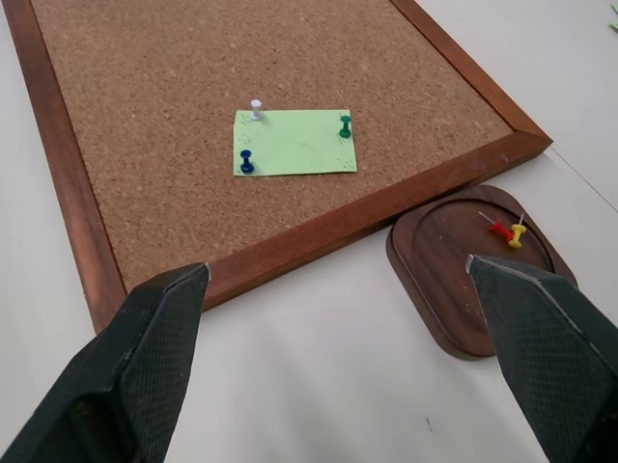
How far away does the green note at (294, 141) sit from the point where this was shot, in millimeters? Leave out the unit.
236

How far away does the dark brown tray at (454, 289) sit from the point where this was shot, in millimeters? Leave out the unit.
201

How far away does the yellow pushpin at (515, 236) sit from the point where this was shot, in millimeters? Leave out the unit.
215

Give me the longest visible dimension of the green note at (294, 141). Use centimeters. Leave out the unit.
7.4

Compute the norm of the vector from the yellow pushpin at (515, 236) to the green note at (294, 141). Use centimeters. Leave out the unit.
14.1

